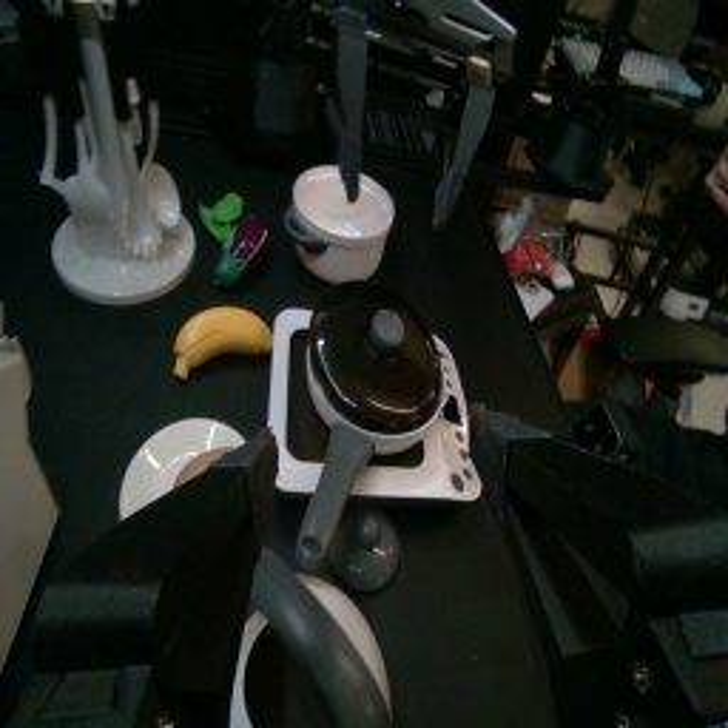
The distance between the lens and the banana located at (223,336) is 14.8 in.
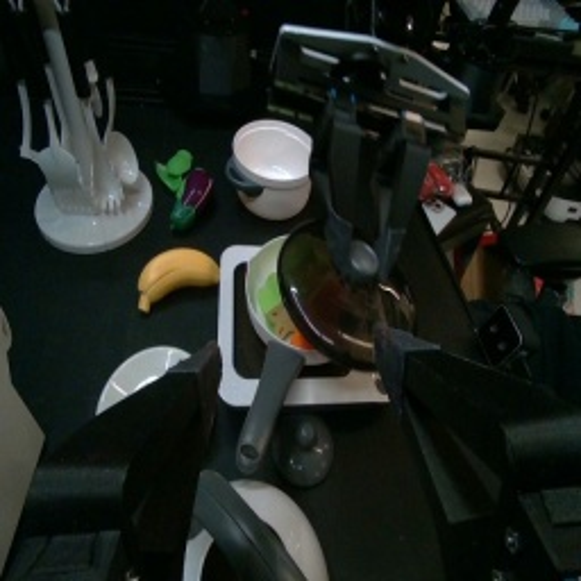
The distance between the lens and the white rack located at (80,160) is 14.4 in.
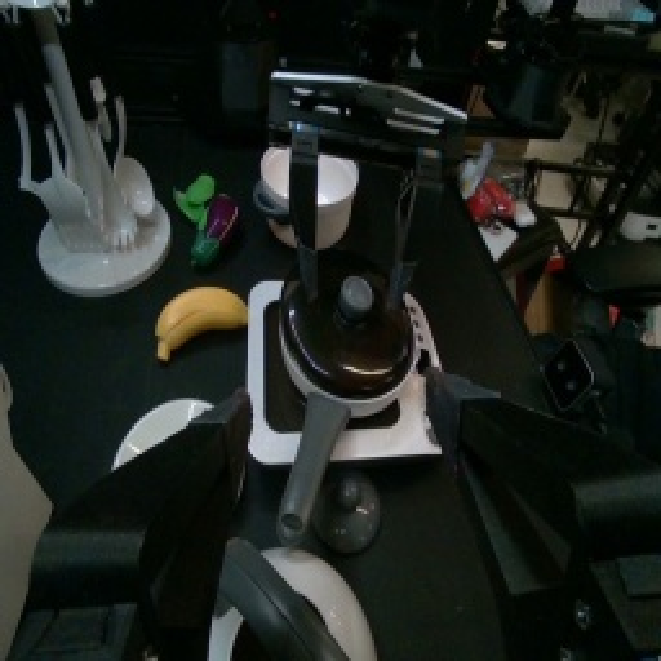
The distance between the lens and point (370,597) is 10.7 in.
